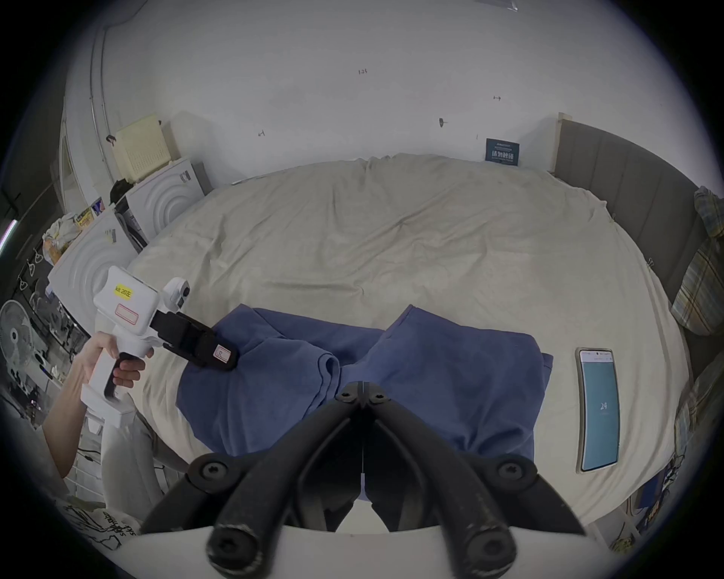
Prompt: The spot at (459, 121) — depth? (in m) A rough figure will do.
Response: 0.72 meters

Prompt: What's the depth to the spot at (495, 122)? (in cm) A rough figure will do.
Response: 66 centimeters

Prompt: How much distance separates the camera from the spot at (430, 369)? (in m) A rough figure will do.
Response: 0.20 meters

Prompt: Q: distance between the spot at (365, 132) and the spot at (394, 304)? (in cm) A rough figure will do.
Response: 99 centimeters

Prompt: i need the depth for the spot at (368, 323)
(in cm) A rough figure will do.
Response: 27 centimeters

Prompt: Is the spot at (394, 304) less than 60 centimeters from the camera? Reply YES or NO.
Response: YES

